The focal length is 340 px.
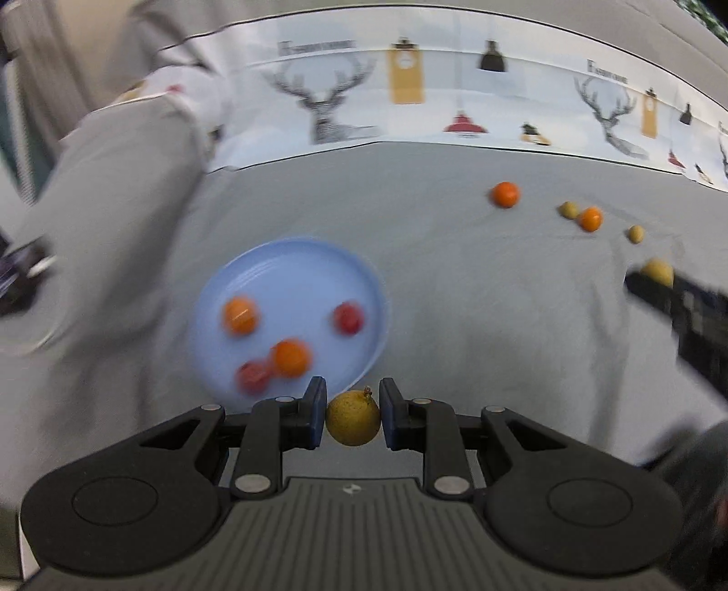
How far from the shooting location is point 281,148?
1.740 ft

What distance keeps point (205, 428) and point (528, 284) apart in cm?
37.2

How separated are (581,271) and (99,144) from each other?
64.3cm

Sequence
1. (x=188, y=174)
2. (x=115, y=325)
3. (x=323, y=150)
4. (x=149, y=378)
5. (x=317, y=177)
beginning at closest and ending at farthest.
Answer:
1. (x=115, y=325)
2. (x=149, y=378)
3. (x=188, y=174)
4. (x=317, y=177)
5. (x=323, y=150)

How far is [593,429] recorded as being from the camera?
25.8 cm

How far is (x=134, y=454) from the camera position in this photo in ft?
0.199

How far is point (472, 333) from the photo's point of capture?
1.081ft

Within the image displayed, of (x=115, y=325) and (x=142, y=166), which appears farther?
(x=142, y=166)

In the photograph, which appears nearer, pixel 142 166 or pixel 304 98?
pixel 142 166

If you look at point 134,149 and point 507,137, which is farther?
point 507,137

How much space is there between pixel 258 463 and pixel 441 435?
47 millimetres

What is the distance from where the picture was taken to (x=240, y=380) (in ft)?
0.973

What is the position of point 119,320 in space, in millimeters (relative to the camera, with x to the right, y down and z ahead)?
(-229, 16, 271)

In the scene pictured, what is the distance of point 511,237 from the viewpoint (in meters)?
0.396

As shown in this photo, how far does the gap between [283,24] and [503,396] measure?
2.133ft

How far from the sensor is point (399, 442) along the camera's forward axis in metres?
0.098

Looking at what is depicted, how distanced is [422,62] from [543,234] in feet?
1.233

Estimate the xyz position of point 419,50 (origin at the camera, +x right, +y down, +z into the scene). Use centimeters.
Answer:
(11.5, -45.1, 47.1)

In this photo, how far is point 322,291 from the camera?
1.179ft

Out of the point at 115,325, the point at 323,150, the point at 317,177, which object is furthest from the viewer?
the point at 323,150

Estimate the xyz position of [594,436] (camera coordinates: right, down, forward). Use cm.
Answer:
(23.7, 13.1, 25.4)

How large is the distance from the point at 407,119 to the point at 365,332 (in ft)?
1.394

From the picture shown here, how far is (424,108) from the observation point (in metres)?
0.537
